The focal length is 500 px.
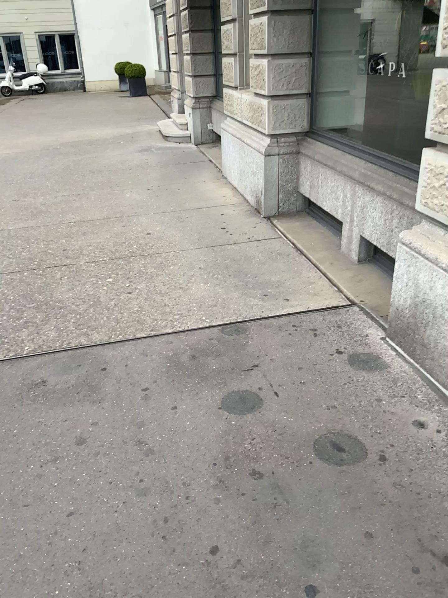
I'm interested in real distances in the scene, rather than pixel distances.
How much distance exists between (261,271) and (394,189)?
3.35 ft

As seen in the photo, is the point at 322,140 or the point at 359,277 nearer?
the point at 359,277

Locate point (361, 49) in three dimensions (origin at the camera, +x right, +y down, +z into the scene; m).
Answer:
(1.19, -2.10, 4.30)

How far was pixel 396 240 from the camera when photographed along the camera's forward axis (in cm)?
284

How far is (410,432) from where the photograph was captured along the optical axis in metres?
1.94

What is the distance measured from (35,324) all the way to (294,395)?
1.71 metres

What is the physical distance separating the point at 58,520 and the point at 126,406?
0.63 metres

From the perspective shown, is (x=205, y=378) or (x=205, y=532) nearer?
(x=205, y=532)

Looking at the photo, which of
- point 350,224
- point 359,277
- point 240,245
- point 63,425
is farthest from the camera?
point 240,245

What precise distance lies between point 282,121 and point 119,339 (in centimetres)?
261

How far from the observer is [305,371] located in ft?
7.79

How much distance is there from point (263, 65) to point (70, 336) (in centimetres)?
286

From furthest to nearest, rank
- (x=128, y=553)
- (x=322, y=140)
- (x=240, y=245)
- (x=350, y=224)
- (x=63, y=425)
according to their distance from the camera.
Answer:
(x=322, y=140), (x=240, y=245), (x=350, y=224), (x=63, y=425), (x=128, y=553)

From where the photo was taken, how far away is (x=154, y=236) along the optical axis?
430cm

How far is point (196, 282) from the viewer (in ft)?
11.2

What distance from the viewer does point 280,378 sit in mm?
2336

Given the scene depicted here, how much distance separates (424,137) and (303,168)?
2.42m

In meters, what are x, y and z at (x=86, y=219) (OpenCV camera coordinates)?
(-1.30, -0.69, 4.76)

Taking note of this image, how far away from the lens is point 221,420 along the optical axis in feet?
6.83

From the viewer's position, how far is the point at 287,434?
6.49ft

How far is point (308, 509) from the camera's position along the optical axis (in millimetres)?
1638

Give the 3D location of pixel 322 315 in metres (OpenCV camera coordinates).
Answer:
(0.57, 0.13, 2.89)

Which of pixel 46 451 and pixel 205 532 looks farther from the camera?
pixel 46 451
